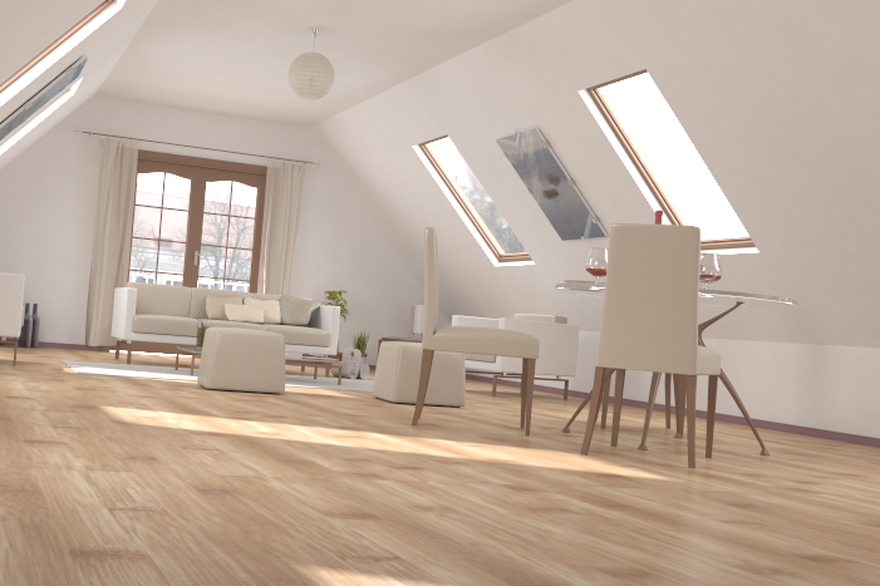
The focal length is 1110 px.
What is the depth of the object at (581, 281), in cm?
570.0
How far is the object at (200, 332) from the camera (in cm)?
863.6
